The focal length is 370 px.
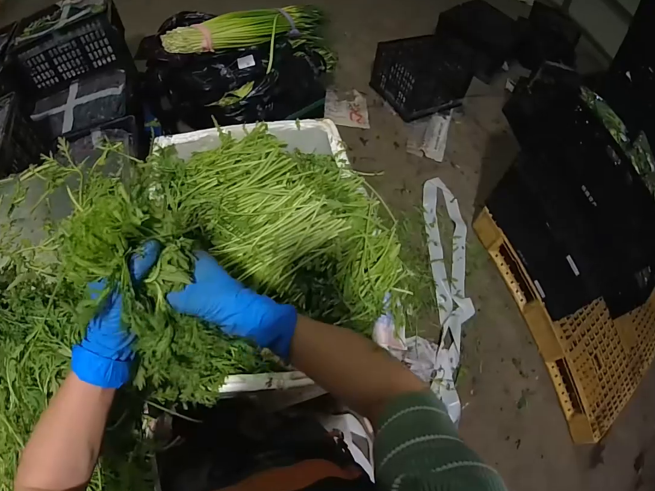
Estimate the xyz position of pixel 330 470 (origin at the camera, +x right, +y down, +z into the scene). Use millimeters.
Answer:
(14, 181, 262)

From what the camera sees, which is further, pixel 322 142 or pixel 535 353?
pixel 535 353

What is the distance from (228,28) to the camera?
114.6 centimetres

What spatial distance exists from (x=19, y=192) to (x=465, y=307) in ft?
5.07

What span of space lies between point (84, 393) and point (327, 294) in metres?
0.43

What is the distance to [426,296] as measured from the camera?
1.48 m

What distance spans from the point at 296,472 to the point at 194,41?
4.276 ft

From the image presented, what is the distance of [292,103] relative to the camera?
1334 millimetres

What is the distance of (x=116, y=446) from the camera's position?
1.277 feet

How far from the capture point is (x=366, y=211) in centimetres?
70.3

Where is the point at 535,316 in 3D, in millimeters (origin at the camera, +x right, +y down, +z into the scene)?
(932, 296, 1409)

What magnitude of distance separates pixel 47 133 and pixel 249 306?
1323 millimetres

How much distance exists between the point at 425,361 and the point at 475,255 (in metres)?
0.56

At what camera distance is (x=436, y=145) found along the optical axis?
5.949 ft

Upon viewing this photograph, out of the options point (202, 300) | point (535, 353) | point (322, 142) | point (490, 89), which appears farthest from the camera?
point (490, 89)

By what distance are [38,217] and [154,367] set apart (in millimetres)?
475

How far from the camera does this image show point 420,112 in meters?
1.89

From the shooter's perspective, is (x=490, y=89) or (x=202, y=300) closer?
(x=202, y=300)

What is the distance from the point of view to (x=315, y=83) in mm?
1396

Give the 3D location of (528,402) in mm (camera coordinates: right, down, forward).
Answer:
(911, 645, 1317)

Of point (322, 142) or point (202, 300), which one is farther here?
point (322, 142)

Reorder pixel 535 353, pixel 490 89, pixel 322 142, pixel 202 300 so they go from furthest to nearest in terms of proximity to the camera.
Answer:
pixel 490 89, pixel 535 353, pixel 322 142, pixel 202 300

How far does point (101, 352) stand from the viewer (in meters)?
0.28
